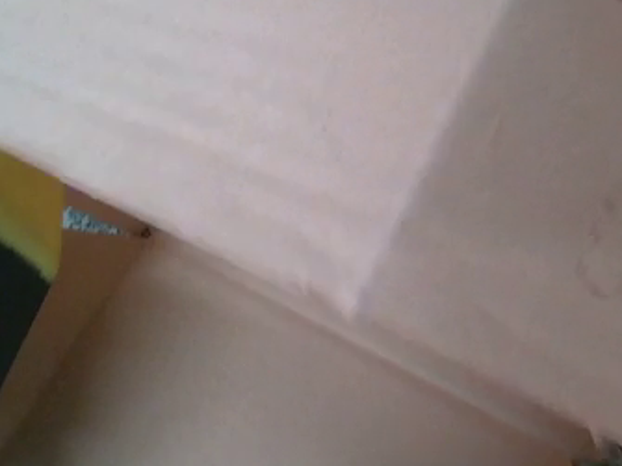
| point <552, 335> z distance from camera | 5.9 cm |
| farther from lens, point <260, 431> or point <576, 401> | Point <260, 431> |
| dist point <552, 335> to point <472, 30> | 2.7 cm |
